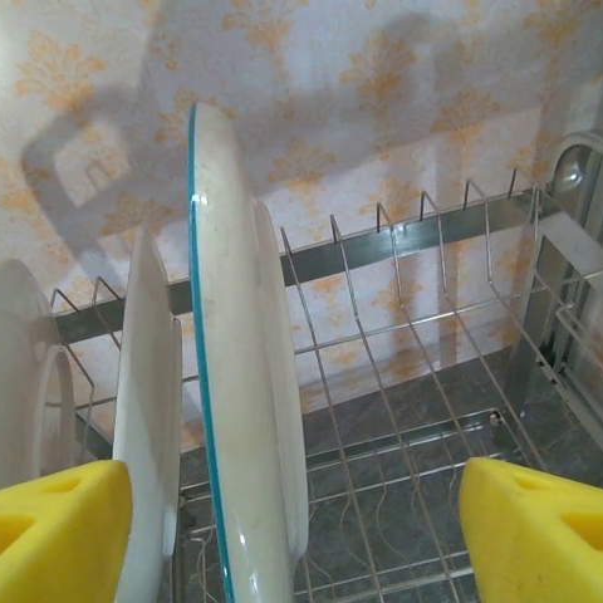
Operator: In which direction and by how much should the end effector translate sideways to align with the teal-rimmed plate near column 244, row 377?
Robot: 1.1 centimeters to the left
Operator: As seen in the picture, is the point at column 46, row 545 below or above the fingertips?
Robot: below
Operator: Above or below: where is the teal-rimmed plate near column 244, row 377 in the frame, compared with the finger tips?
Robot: above
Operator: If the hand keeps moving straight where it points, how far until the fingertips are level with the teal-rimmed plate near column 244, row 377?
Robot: 1.5 centimeters
